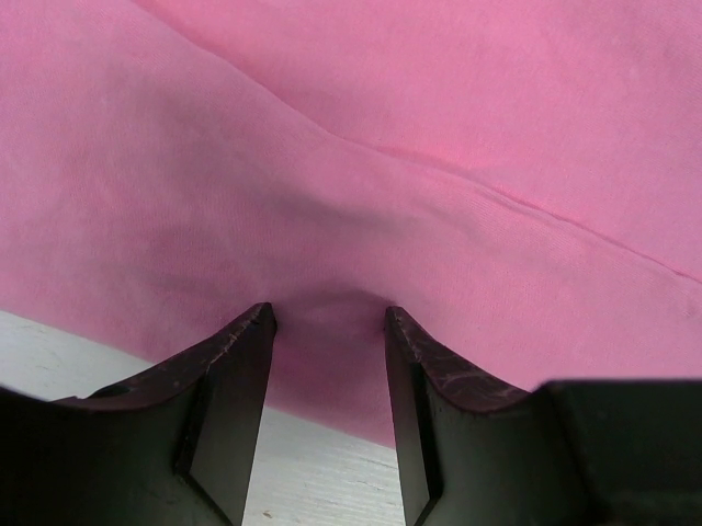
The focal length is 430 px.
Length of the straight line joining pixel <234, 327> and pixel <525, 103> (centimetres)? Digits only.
11.4
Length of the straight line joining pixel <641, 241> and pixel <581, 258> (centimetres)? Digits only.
2.2
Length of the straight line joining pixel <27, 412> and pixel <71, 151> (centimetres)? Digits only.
12.1
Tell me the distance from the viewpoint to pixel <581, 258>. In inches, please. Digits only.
5.8
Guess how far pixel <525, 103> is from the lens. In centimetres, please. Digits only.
13.6
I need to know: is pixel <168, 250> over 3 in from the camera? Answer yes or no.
yes
